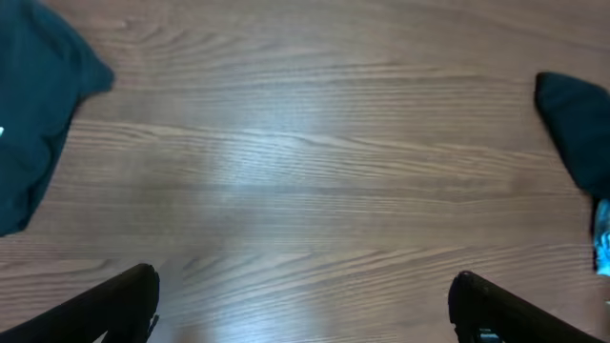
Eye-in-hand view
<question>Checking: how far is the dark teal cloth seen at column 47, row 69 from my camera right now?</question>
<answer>It's 31.4 cm away.</answer>
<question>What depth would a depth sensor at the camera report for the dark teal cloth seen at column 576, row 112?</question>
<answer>Roughly 53.1 cm.</answer>
